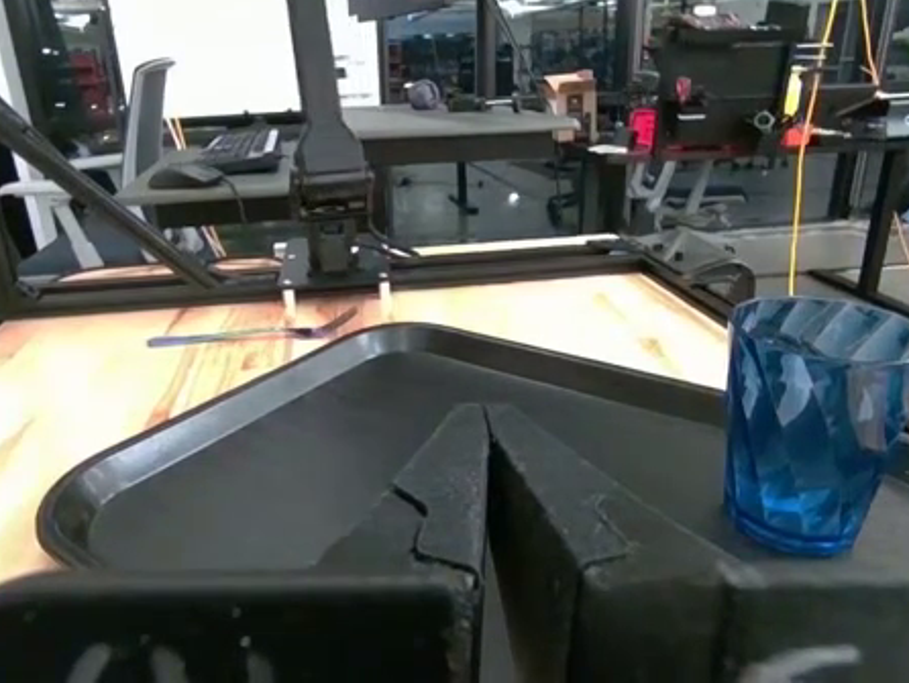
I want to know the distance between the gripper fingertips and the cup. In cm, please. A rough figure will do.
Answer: 25 centimetres
